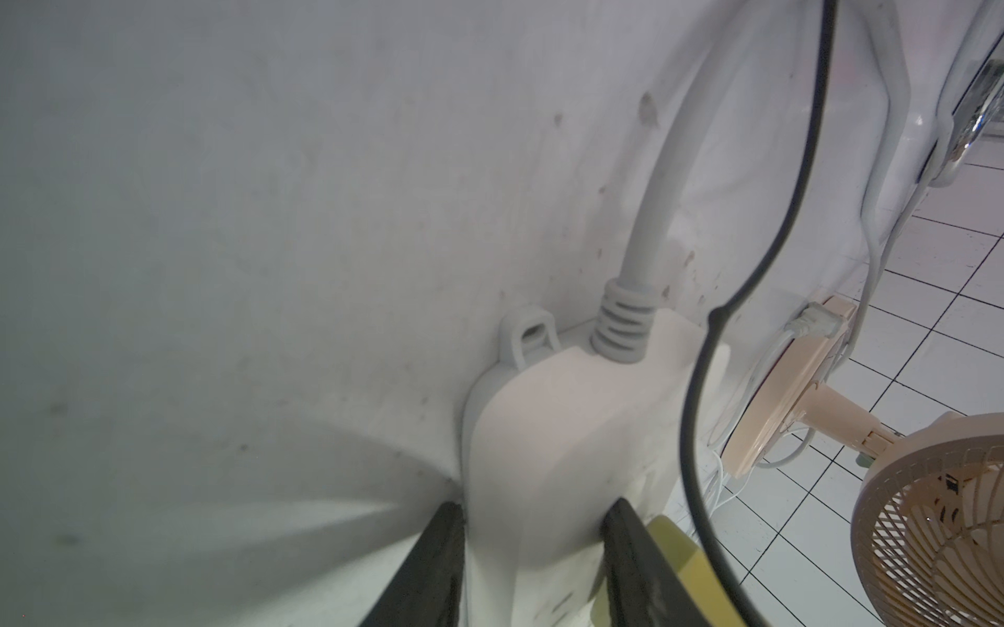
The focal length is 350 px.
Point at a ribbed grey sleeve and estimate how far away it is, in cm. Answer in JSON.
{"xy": [622, 326], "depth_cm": 7.5}
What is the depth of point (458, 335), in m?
0.068
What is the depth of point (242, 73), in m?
0.035
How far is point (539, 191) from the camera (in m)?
0.062
